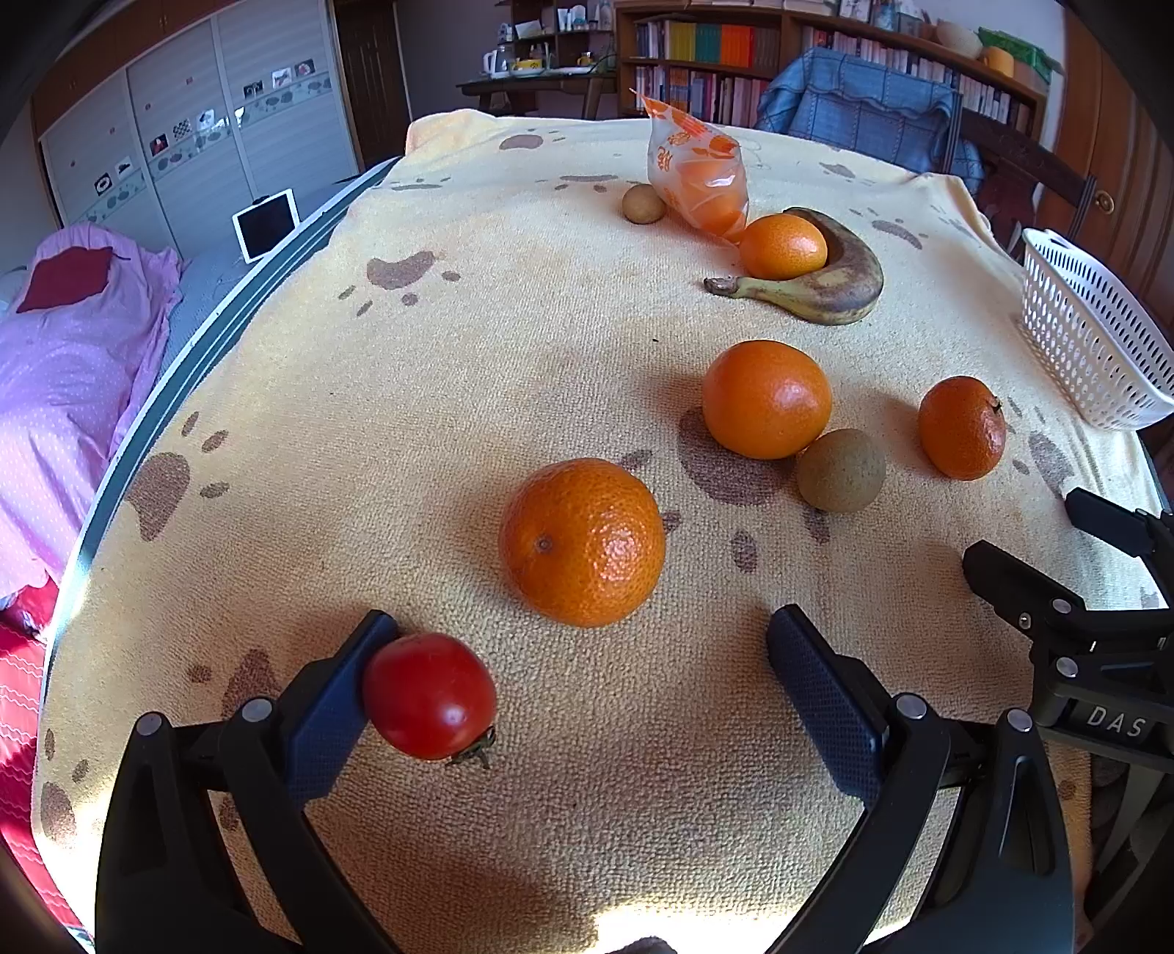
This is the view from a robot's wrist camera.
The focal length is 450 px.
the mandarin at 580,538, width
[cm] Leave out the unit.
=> 3.7
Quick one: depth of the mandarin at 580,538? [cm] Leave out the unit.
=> 9.3
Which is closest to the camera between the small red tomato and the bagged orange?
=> small red tomato
